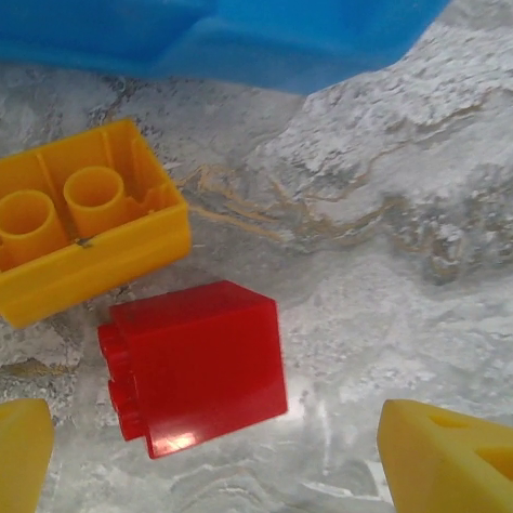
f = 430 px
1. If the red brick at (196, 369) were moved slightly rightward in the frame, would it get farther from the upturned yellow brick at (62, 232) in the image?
yes
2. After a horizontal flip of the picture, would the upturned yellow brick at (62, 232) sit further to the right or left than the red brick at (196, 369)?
right
